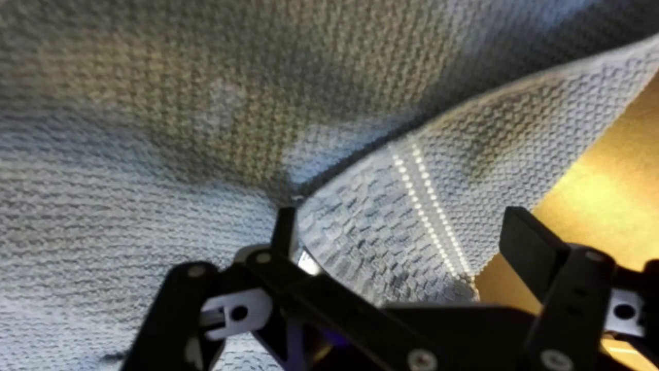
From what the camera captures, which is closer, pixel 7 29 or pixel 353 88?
pixel 7 29

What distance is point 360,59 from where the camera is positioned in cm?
13.6

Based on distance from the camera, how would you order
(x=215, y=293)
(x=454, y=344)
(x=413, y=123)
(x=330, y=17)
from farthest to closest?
(x=413, y=123)
(x=330, y=17)
(x=215, y=293)
(x=454, y=344)

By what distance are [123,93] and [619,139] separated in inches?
9.33

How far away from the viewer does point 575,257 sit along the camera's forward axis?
11.7 centimetres

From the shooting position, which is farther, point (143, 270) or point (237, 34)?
point (143, 270)

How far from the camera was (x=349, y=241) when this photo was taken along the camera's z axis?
18.5cm

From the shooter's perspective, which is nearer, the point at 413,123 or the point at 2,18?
the point at 2,18

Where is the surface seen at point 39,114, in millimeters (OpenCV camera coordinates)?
(-92, -22, 118)

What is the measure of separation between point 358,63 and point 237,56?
0.043m

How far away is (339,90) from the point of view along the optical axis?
0.464ft

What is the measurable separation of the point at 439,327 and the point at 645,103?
0.612 ft

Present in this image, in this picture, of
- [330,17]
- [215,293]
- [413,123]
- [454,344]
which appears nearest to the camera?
[454,344]

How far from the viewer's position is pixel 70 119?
0.400 ft

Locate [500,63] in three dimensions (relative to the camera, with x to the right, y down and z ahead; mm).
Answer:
(68, -50, 153)

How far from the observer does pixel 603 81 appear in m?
0.146

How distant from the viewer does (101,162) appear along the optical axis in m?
0.133

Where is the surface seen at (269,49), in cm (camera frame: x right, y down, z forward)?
(-2.1, -4.5, 12.6)

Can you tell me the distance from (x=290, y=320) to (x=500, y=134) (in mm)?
123

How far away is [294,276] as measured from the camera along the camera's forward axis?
0.105 m

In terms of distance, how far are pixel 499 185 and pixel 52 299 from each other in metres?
0.211

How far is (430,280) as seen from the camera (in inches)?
9.01

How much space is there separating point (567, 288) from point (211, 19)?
12.4 centimetres
